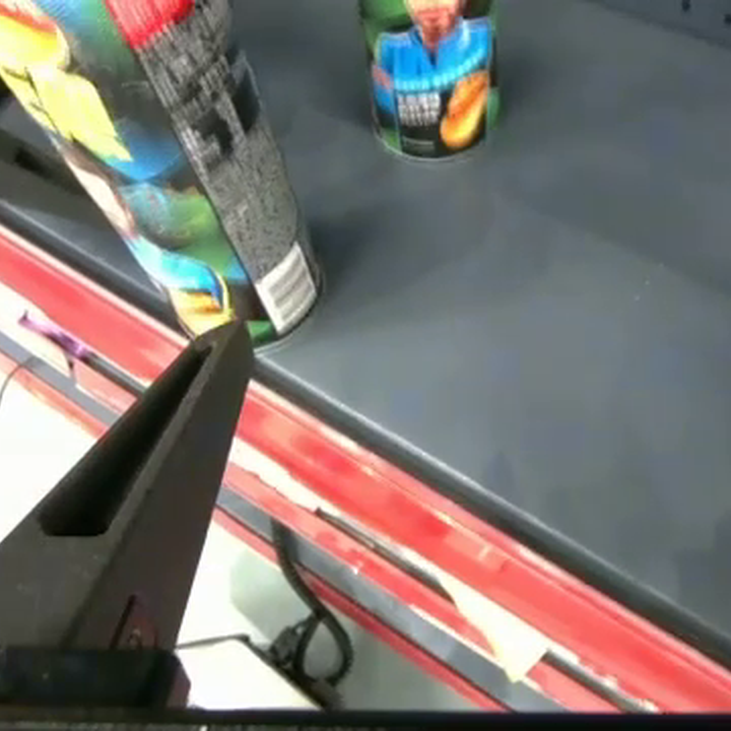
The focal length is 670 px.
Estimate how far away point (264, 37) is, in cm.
38.6
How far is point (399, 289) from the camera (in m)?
0.294
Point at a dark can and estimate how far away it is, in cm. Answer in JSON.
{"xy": [429, 37], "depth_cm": 26.2}
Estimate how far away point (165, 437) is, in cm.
8.7
